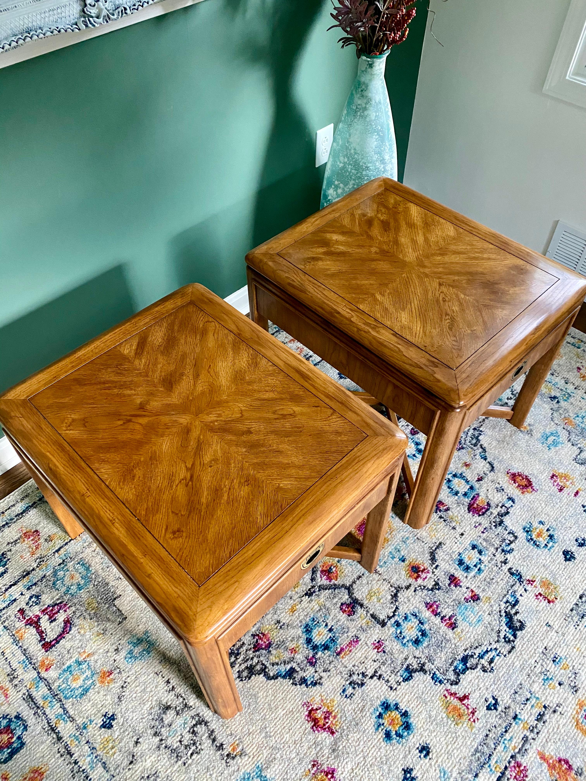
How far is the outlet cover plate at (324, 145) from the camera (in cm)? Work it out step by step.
Edge pixels: (332, 123), (316, 166)
Actual size ≈ 14.7 cm
Size in pixels = √((332 - 316)² + (166 - 123)²) = 46 px
Focal length ≈ 580 px
Depth = focal length × actual size / size in pixels = 580 × 14.7 / 46 = 185.3 cm
